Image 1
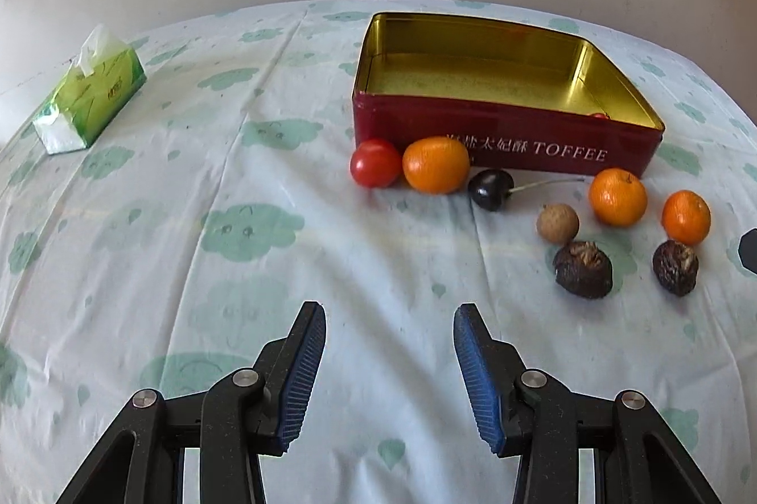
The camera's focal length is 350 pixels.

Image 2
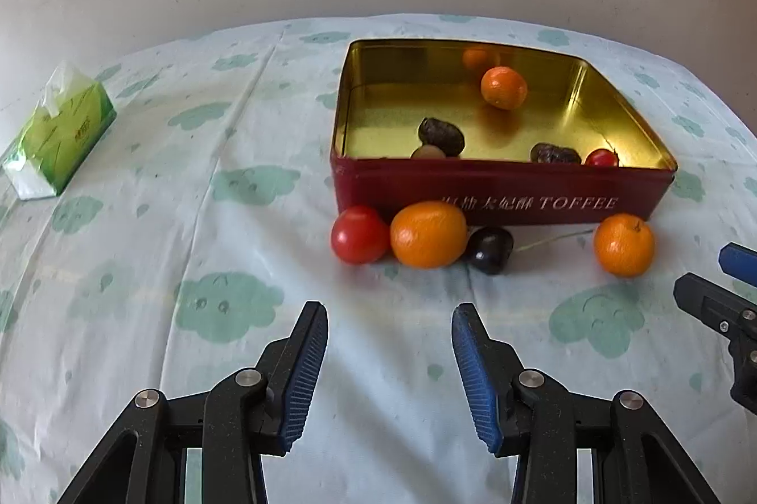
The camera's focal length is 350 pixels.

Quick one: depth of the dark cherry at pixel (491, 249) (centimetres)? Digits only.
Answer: 17.5
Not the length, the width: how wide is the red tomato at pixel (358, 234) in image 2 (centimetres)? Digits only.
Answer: 3.1
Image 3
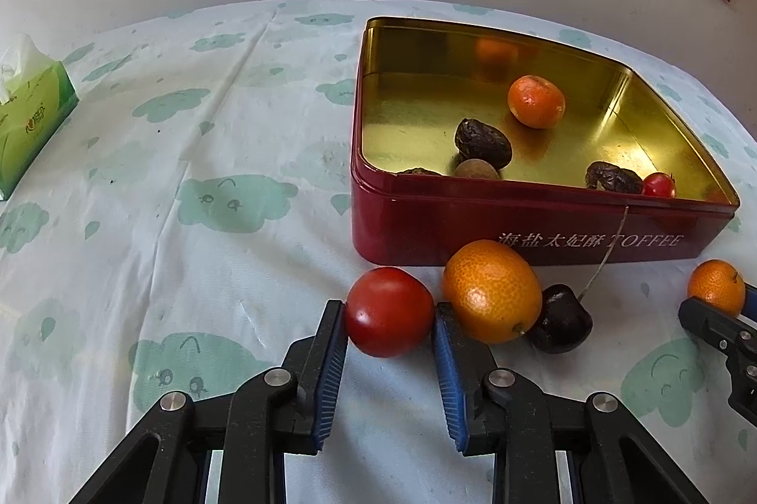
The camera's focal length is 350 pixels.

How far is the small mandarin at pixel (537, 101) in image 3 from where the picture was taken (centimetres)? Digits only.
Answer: 21.0
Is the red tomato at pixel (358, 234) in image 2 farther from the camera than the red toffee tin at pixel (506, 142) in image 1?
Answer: no
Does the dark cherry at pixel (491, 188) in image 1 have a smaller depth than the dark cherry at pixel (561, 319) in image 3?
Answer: no
